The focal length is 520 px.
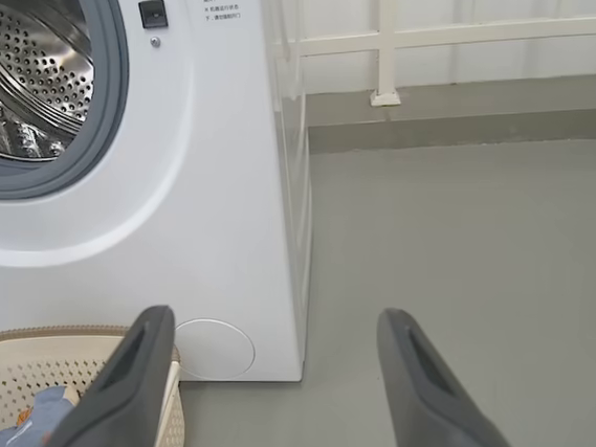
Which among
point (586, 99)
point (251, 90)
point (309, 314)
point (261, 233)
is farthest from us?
point (586, 99)

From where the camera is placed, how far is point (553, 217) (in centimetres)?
92.6

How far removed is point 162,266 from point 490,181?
74.2 centimetres

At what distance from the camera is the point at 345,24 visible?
1.179 meters

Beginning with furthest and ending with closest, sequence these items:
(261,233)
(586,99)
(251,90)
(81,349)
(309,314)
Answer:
(586,99) > (309,314) > (81,349) > (261,233) > (251,90)

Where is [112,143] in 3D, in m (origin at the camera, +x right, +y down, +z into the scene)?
(-0.178, -0.076, 0.488)

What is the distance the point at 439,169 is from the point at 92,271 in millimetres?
787

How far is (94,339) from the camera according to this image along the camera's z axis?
579 mm

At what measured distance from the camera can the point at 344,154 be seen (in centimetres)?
121.1

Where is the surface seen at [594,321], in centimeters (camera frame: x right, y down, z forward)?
(38.9, 13.1, 70.5)

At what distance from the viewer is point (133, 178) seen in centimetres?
50.2

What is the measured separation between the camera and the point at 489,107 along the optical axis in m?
1.199

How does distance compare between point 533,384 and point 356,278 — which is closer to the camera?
point 533,384

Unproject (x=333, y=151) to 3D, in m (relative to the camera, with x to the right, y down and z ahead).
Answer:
(0.080, -0.165, 1.209)

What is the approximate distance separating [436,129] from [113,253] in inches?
33.63

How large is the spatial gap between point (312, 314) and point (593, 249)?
0.455 meters

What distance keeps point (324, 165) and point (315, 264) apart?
36.8 centimetres

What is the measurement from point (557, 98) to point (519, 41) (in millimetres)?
177

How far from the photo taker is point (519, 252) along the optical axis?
0.849 metres

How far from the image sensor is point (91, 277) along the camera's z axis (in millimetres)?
555

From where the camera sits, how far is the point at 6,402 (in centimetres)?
59.3

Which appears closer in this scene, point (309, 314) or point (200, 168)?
point (200, 168)

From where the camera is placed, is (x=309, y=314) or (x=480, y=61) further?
(x=480, y=61)
